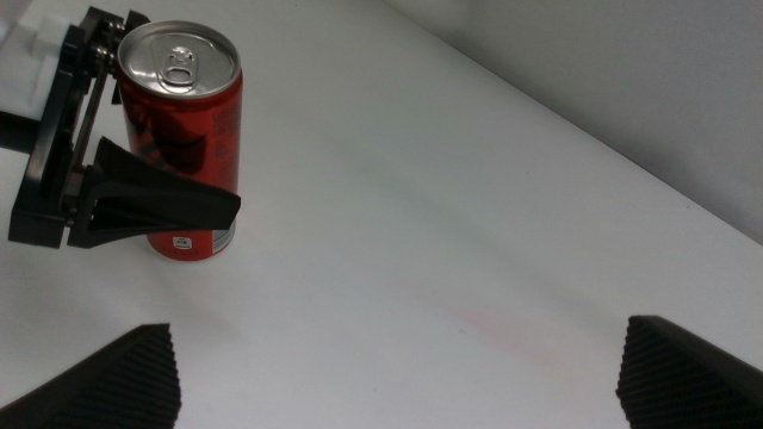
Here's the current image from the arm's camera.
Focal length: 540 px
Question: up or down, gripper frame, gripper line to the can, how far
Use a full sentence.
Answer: Relative to where the jaws point in the wrist view, the can is 5.0 cm up.

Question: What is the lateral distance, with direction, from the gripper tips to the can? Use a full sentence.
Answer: The arm's lateral step to align the jaws with the can is 9.4 cm to the left.

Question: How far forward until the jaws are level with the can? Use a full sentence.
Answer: Looking down the gripper's axis, the fingertips are behind the can by 14.3 cm.

